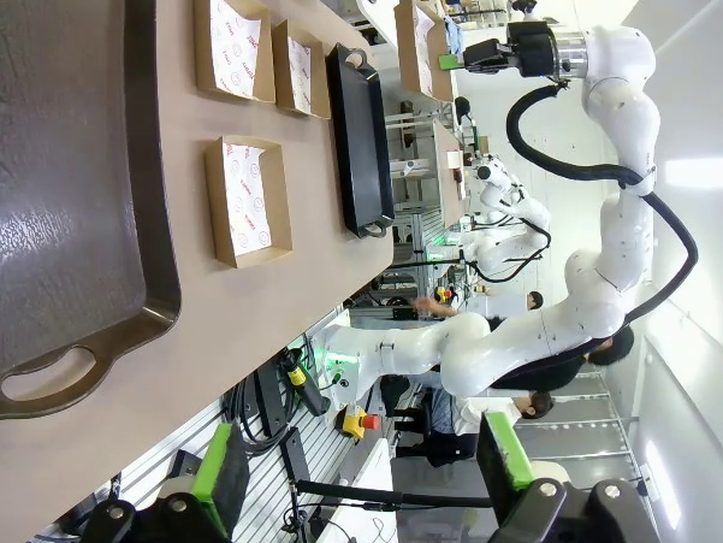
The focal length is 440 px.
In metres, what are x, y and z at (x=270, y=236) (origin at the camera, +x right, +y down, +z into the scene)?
(-0.121, -0.047, 0.569)

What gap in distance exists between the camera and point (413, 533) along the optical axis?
368.4 centimetres

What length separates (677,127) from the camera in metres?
2.547

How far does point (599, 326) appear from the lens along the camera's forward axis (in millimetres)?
718

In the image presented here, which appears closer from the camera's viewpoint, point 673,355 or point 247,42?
point 247,42

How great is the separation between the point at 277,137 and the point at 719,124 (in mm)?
2795

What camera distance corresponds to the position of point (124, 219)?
1.092 ft

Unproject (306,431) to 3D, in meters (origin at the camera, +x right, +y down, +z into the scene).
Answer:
(-0.128, 0.366, 0.949)

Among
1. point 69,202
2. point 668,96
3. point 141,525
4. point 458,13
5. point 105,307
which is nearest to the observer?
point 141,525

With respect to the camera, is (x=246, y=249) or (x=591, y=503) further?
(x=246, y=249)

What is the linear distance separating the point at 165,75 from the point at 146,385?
0.984 feet

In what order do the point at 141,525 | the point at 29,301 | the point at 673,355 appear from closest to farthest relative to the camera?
the point at 141,525
the point at 29,301
the point at 673,355

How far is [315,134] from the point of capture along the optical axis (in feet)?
2.343

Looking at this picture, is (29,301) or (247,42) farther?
(247,42)

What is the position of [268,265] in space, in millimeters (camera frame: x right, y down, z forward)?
(-122, -8, 564)

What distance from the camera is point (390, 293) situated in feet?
9.187

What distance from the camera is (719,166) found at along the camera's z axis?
6.627ft

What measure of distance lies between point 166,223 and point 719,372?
3.114m

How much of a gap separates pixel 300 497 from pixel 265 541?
156 mm

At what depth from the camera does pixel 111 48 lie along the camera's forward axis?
303mm

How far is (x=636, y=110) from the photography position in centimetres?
51.4

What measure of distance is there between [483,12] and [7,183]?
4808mm

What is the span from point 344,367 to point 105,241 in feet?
2.591
